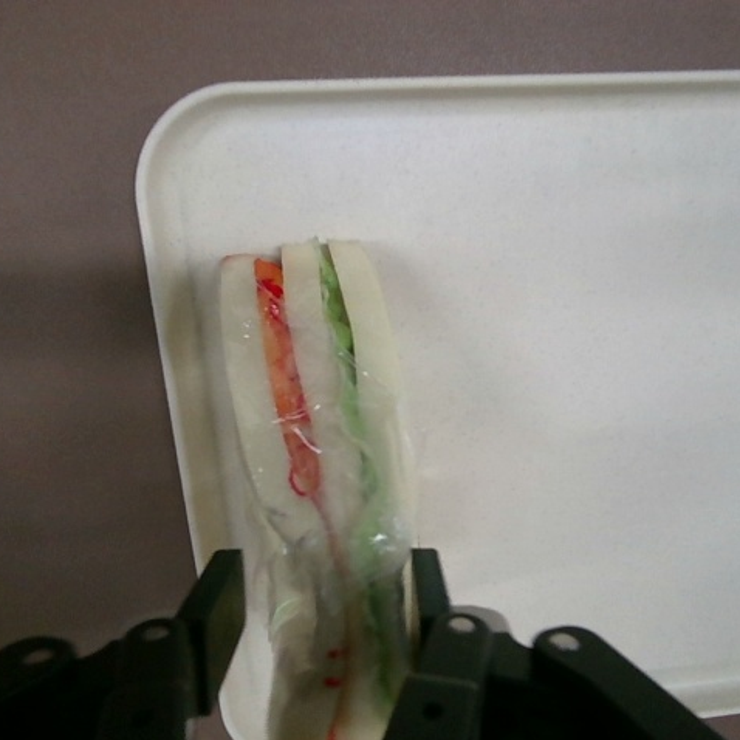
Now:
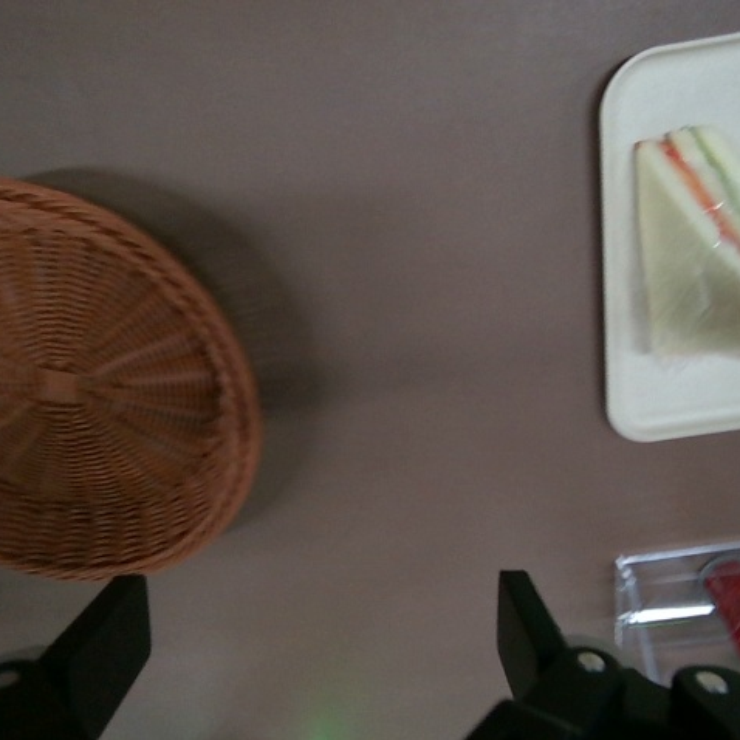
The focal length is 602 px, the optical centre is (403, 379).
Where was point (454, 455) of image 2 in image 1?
out of view
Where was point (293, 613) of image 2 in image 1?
out of view
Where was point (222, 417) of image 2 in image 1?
out of view
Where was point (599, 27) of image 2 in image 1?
[134, 35]
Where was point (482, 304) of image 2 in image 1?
out of view
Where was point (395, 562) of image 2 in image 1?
out of view
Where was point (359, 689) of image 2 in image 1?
out of view
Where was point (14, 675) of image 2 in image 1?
on the gripper
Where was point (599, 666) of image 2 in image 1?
on the gripper
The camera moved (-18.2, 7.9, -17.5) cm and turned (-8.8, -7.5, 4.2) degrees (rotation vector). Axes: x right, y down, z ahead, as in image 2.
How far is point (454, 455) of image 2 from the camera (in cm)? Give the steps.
Match in image 1: out of view, so can't triangulate
Depth by eye ≈ 47.1 cm
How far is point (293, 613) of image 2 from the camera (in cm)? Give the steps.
Match in image 1: out of view, so can't triangulate
Depth by eye ≈ 54.0 cm
